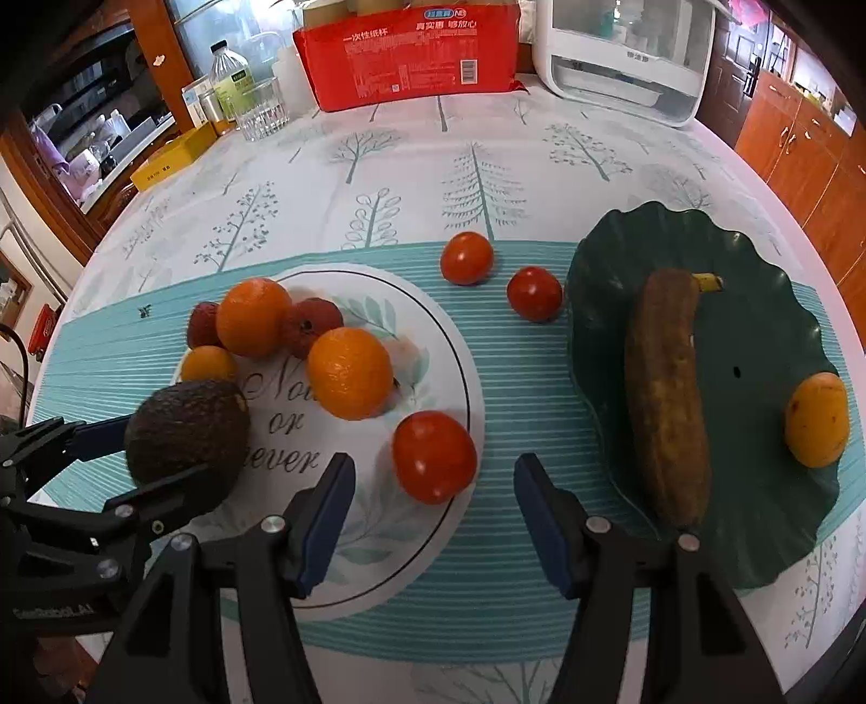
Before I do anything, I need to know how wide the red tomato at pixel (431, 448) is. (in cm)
about 3.2 cm
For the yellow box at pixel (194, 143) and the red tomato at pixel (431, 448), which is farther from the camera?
the yellow box
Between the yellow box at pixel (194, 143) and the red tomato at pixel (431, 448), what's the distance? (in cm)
about 64.6 cm
